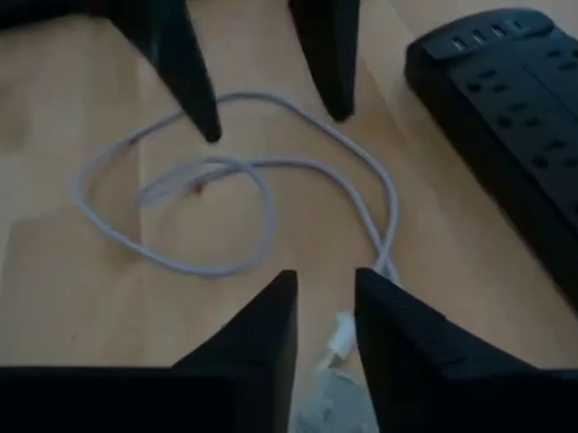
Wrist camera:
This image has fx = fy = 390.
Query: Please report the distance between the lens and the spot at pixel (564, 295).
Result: 190 mm
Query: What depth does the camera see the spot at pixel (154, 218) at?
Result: 241 mm
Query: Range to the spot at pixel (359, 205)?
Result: 228 mm
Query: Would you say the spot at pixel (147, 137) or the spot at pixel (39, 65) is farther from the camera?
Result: the spot at pixel (39, 65)
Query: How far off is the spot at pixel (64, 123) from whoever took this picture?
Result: 295 mm
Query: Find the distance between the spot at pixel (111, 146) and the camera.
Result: 279 mm
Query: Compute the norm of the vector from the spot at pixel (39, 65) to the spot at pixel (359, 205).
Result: 305 mm
